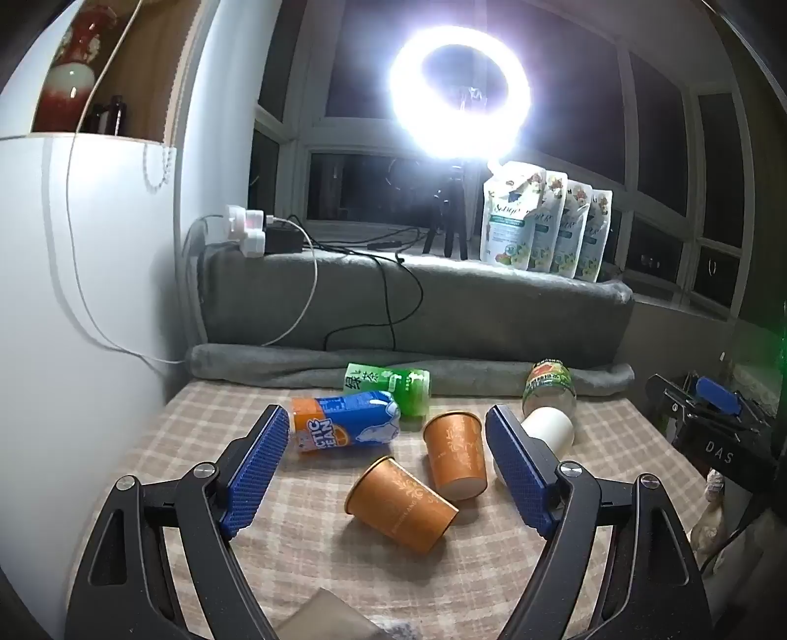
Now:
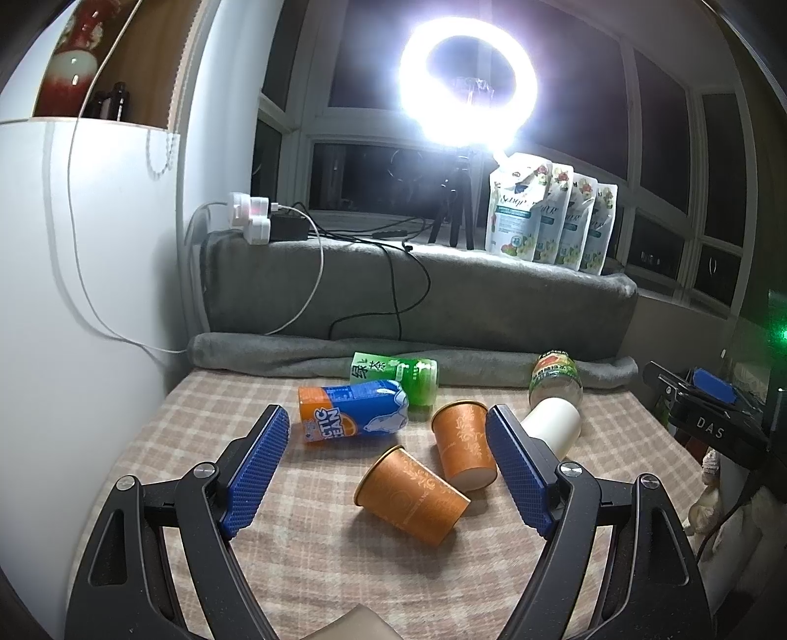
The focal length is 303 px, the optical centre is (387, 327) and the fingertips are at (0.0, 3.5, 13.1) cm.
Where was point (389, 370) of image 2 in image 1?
[382, 381]
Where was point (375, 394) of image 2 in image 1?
[367, 405]
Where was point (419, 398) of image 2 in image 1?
[411, 408]
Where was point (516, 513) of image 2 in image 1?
[510, 519]
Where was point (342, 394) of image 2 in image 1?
[334, 405]
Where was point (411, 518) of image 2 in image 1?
[400, 526]
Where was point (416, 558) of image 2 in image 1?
[405, 565]
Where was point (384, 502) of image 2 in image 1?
[373, 511]
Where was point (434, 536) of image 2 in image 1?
[423, 544]
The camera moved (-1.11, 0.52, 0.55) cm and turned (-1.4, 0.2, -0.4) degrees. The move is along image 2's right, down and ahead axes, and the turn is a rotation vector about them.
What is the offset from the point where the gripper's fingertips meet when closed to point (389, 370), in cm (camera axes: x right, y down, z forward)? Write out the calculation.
In image 1: (382, 381)
Lens distortion: small
Corrected for the turn = (382, 381) rotated by (1.4, -0.2, 0.4) degrees = (381, 373)
Shift in x = 381 − 389 = -8 px, too small to triangulate
Estimated depth ≈ 39.1 cm
Right of the camera = (x − centre x) × depth ÷ focal length = (389 − 387) × 39.1 ÷ 303 = 0.3 cm
Down from the camera = (y − centre y) × depth ÷ focal length = (370 − 327) × 39.1 ÷ 303 = 5.5 cm
Offset = (right, down, depth) − fingertips = (0.3, 5.5, 39.1) − (0.0, 3.5, 13.1) = (0.3, 2.0, 26.0) cm
Between the fingers? no
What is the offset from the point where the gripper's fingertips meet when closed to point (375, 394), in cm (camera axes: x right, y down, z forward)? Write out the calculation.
In image 1: (367, 405)
Lens distortion: small
Corrected for the turn = (367, 405) rotated by (1.4, -0.2, 0.4) degrees = (366, 397)
Shift in x = 366 − 375 = -9 px, too small to triangulate
Estimated depth ≈ 32.8 cm
Right of the camera ≈ -1.4 cm
Down from the camera ≈ 7.4 cm
Offset = (right, down, depth) − fingertips = (-1.4, 7.4, 32.8) − (0.0, 3.5, 13.1) = (-1.4, 3.9, 19.7) cm
Between the fingers? no
